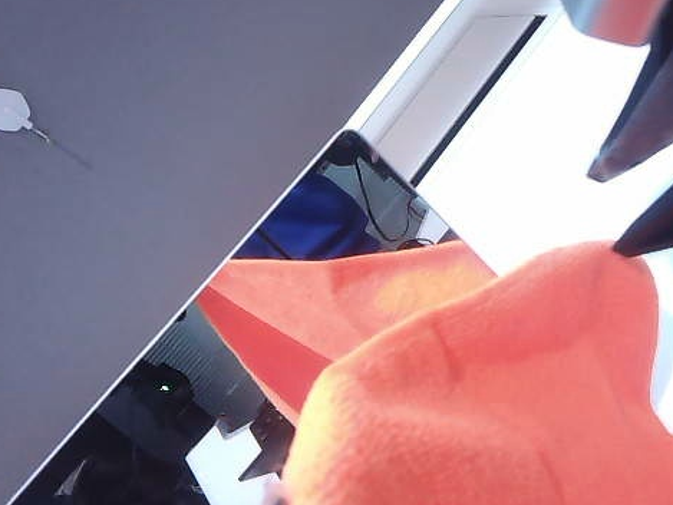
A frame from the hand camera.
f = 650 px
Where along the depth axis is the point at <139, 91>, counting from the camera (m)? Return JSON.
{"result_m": 0.54}

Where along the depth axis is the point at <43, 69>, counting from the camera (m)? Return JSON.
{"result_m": 0.50}

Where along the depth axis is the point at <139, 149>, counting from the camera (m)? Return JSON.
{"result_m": 0.55}

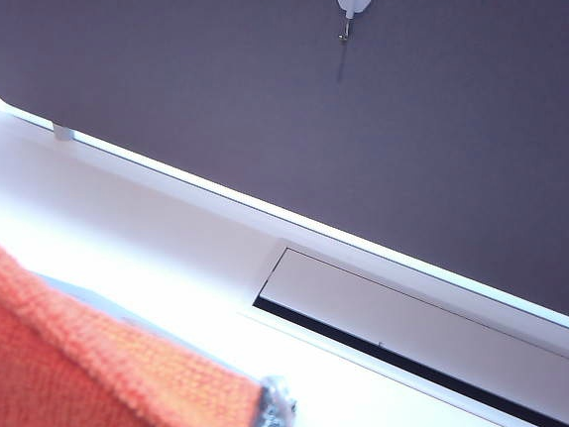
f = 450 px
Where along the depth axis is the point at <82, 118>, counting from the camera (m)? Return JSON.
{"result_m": 0.53}

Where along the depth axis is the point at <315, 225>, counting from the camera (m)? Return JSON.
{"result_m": 0.51}

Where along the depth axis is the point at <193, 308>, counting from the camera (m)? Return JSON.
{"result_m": 0.40}

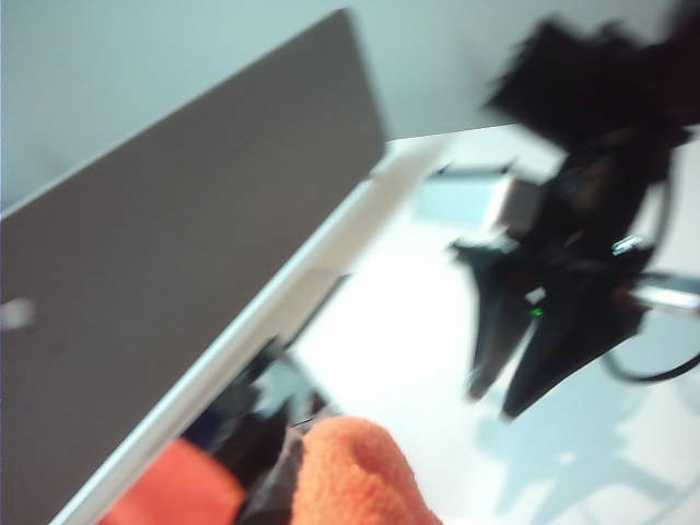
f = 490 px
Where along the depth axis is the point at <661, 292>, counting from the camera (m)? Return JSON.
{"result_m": 0.24}

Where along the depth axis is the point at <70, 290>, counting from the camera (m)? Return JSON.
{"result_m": 0.61}

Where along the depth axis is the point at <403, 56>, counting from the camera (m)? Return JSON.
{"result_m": 1.24}

